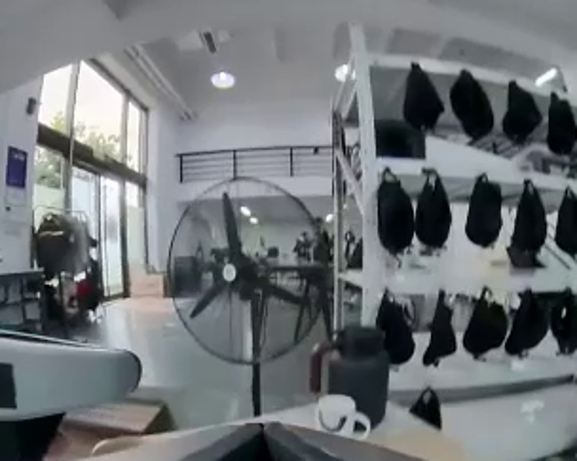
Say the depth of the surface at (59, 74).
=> Roughly 341.0 centimetres from the viewpoint.
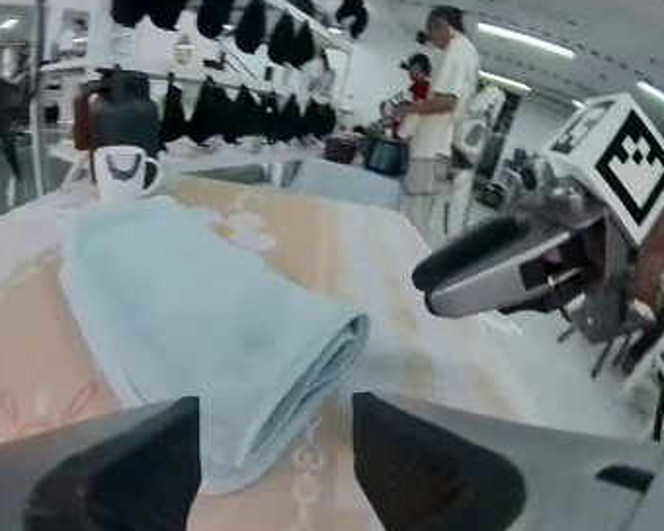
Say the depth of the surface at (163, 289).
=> Roughly 22.4 centimetres from the viewpoint.
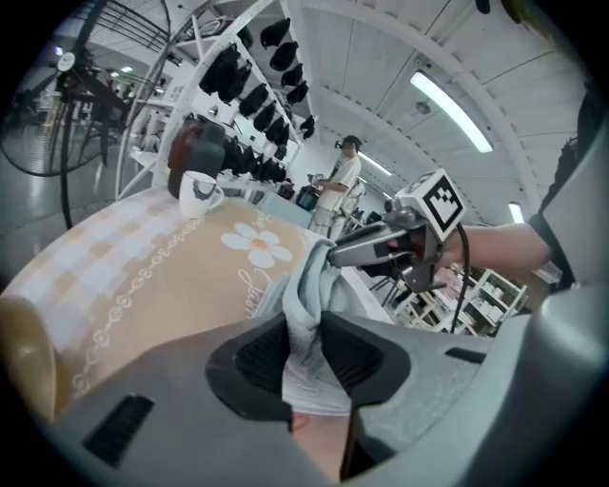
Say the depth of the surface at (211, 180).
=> Roughly 29.2 centimetres from the viewpoint.
